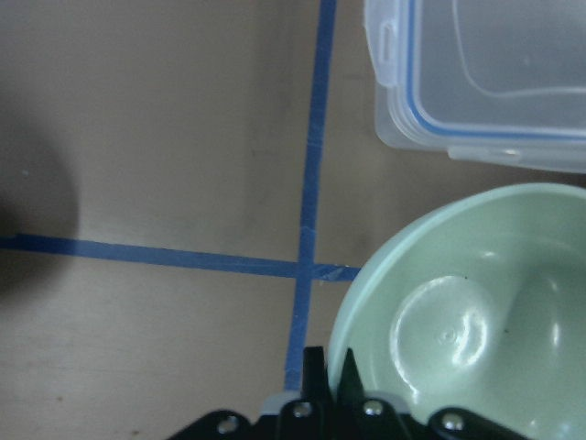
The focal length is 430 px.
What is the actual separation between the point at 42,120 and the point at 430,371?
0.839ft

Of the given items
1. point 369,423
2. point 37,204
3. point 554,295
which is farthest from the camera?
point 37,204

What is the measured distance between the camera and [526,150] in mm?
195

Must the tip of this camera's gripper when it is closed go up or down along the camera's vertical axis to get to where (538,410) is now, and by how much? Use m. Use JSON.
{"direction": "down", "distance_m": 0.022}

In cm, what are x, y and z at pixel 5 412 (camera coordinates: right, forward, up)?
(-17.8, 26.0, -11.9)

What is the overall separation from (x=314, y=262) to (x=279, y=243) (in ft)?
0.081

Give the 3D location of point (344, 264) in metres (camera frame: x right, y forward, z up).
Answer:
(0.031, 0.265, -0.028)

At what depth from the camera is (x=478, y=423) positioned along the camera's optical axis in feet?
0.341

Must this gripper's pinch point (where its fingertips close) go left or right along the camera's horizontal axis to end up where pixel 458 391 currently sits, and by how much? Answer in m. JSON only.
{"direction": "right", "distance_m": 0.060}

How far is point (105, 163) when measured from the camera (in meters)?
0.258

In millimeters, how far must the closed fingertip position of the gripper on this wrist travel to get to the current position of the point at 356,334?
19

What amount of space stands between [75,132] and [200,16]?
0.336 feet

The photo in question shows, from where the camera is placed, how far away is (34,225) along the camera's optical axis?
0.844ft

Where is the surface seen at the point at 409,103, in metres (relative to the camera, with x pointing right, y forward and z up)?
(0.050, 0.187, 0.051)

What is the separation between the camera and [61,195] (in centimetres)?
25.7

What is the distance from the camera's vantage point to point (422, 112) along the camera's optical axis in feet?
0.613

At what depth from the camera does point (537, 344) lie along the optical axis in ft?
0.593

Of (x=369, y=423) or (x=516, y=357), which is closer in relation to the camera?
(x=369, y=423)

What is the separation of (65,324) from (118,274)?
0.045 meters

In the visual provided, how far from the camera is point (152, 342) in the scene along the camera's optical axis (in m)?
0.262

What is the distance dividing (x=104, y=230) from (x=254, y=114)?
11.5 cm

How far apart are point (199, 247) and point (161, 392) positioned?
0.306 ft

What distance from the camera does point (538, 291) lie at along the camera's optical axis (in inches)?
6.97

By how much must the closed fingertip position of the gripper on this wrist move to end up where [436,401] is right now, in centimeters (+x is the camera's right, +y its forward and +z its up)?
(5.0, 2.5, -2.1)

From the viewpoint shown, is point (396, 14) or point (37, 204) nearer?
point (396, 14)

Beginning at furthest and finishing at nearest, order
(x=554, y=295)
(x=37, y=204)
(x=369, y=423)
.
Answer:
(x=37, y=204)
(x=554, y=295)
(x=369, y=423)

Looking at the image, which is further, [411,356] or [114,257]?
[114,257]
